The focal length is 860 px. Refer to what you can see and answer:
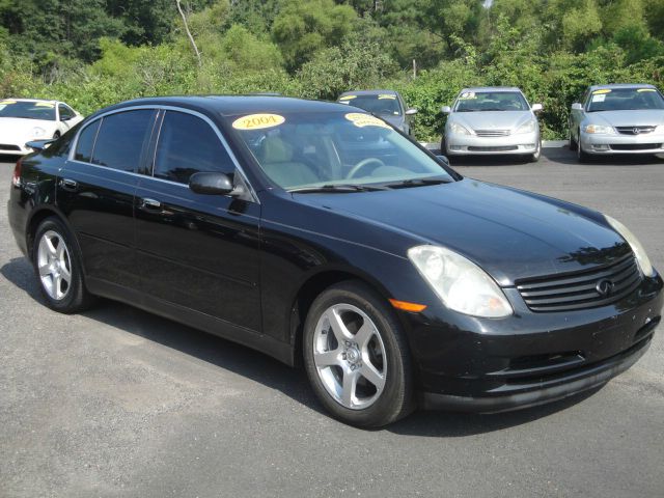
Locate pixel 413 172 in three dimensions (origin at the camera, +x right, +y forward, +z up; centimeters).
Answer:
(51, 542, 48)

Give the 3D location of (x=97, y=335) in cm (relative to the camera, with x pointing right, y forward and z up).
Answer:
(-160, 587, -59)

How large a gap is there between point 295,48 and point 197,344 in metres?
73.2

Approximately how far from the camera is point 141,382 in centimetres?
495

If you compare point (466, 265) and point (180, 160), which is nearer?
point (466, 265)

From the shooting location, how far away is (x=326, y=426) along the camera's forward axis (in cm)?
425

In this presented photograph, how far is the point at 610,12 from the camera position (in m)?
48.8

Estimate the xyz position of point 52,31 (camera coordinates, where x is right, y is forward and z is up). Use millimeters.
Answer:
(-22063, 68125, 17151)

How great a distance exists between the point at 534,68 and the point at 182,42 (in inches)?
1934

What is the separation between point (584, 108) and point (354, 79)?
1330 centimetres

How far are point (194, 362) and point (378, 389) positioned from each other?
158 cm

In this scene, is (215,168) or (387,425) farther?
(215,168)

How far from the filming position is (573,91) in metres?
22.5

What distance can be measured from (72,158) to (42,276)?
0.95 m

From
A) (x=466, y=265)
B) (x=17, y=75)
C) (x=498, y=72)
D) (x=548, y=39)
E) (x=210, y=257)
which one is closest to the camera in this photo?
(x=466, y=265)

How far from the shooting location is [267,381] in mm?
4906

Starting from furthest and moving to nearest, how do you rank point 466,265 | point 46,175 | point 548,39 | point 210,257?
point 548,39
point 46,175
point 210,257
point 466,265

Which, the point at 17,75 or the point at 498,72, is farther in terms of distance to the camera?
the point at 17,75

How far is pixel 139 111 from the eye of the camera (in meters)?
5.83

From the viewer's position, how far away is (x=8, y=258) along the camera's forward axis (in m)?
8.43

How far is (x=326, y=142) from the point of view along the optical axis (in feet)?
17.3

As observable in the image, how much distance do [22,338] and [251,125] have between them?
2209 mm

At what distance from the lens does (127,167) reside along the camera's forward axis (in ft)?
18.6
